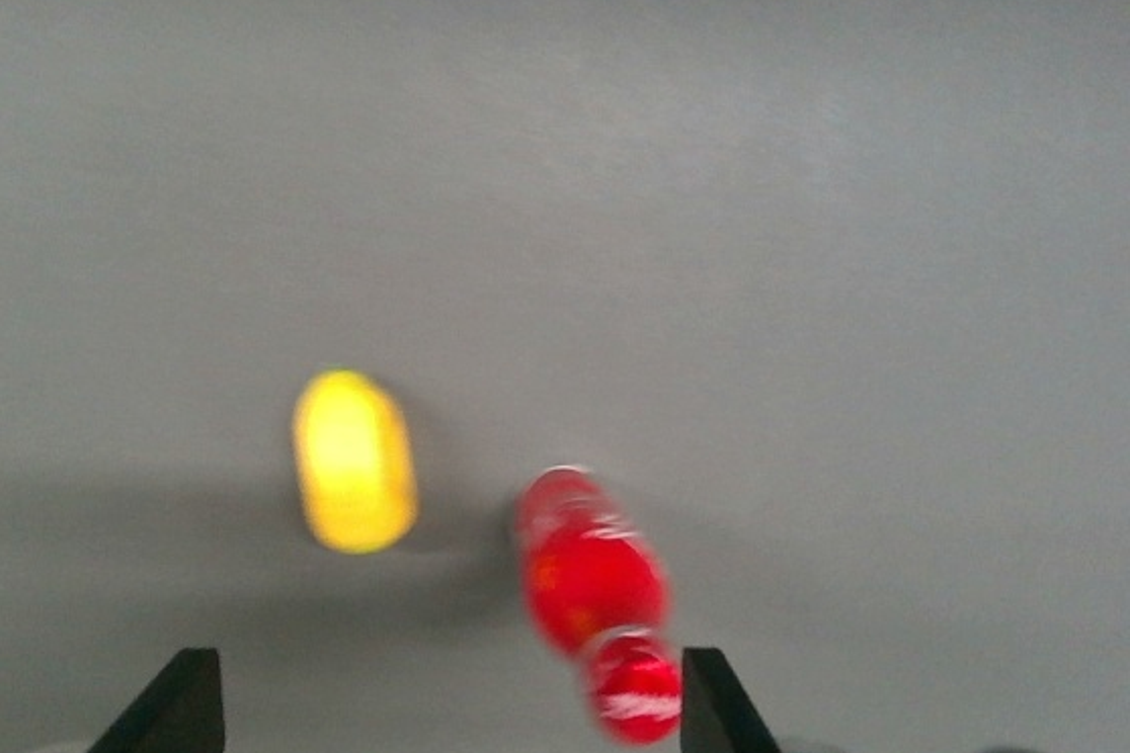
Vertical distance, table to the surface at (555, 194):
0 mm.
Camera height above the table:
375 mm.
